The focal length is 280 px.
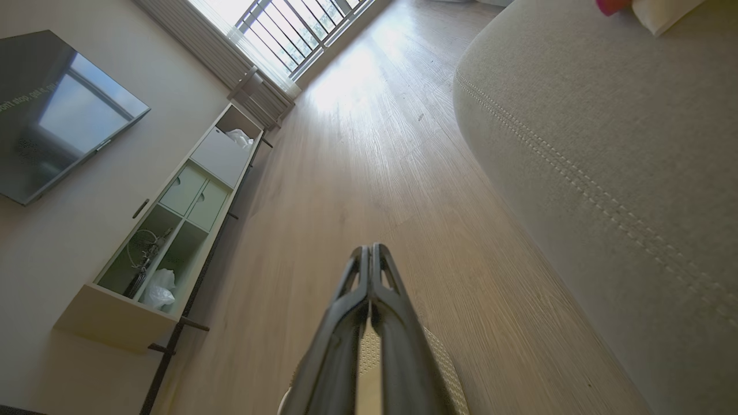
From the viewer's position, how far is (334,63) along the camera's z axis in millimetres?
3164

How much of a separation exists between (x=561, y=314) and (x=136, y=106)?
8.717ft

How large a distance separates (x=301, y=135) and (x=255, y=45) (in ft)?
6.075

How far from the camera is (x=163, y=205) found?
1.420m

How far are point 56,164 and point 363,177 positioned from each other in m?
1.602

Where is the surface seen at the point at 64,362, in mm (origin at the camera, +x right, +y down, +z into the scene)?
(-1241, 628, 1104)

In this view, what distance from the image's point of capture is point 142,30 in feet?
8.635

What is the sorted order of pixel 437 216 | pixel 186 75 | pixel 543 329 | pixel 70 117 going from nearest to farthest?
pixel 543 329 → pixel 437 216 → pixel 70 117 → pixel 186 75

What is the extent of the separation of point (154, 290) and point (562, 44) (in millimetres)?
1596

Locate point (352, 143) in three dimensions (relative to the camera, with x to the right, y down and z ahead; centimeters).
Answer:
(-7.7, -32.5, 143.3)

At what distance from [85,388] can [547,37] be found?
181.8cm

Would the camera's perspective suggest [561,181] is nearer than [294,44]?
Yes

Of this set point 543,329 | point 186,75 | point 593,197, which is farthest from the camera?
point 186,75

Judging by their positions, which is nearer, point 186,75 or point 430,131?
point 430,131

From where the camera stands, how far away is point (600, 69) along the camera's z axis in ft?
0.679

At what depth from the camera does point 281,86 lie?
323.3 cm

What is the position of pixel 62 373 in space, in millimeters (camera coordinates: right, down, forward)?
(-1230, 660, 1084)

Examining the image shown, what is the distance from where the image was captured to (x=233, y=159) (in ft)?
6.738

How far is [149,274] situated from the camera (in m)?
1.238

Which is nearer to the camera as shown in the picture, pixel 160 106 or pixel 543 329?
pixel 543 329

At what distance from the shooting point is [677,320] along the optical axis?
137mm

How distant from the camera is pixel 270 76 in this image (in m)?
3.197

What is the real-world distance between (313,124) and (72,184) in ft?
4.787
